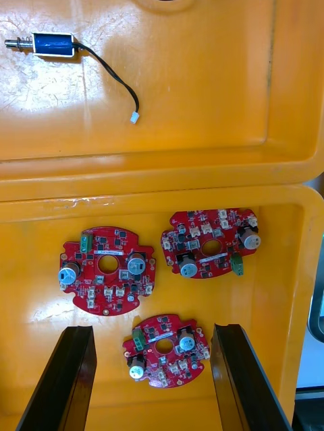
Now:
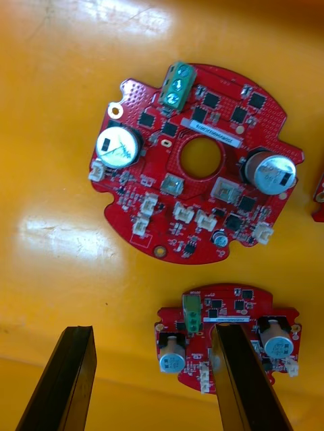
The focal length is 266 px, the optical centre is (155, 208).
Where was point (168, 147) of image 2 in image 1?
[92, 264]
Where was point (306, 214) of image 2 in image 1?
[170, 271]
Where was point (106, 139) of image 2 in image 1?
[61, 274]
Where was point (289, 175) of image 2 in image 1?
[142, 264]
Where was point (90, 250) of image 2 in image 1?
[74, 322]
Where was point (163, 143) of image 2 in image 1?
[89, 263]
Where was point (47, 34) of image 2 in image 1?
[26, 234]
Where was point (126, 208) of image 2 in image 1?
[82, 296]
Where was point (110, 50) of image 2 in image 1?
[54, 233]
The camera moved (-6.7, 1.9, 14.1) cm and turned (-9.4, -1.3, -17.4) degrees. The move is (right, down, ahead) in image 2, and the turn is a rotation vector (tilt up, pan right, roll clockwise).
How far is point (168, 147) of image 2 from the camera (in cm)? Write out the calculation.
Same point in image 1: (92, 264)
Lens distortion: small
Corrected for the turn = (92, 264) rotated by (9.4, 1.3, 17.4) degrees = (92, 200)
Shift in x = 92 − 168 = -76 px
Pixels from centre = 92 − 155 = -63 px
Depth = (focal length × move right − pixels from centre × move ahead) ÷ shift = (266 × (-6.7) − (-63) × 14.1) ÷ (-76) = (-1782.2 − (-888.3)) ÷ (-76) = -893.9 ÷ (-76) = 11.8 cm
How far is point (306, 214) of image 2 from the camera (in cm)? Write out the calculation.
Same point in image 1: (170, 271)
Lens distortion: small
Corrected for the turn = (170, 271) rotated by (9.4, 1.3, 17.4) degrees = (163, 229)
Shift in x = 163 − 306 = -143 px
Pixels from centre = 163 − 155 = 8 px
Depth = (focal length × move right − pixels from centre × move ahead) ÷ shift = (266 × (-6.7) − 8 × 14.1) ÷ (-143) = (-1782.2 − 112.8) ÷ (-143) = -1895 ÷ (-143) = 13.3 cm
